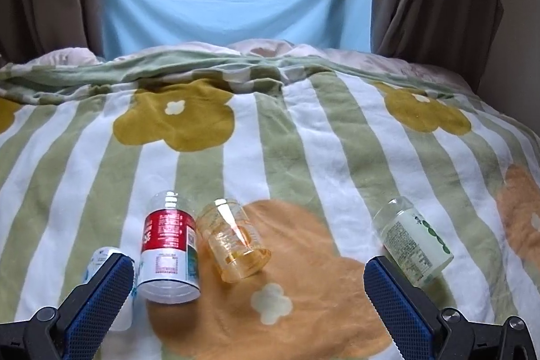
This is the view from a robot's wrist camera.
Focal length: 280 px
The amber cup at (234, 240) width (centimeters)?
5.5 cm
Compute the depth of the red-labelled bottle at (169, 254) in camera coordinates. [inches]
10.0 in
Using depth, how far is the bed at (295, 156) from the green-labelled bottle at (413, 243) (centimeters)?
23.8 cm
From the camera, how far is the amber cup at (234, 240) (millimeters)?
285 mm
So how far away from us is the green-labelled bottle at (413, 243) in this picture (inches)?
10.4 in
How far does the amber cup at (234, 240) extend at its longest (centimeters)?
9.8 cm
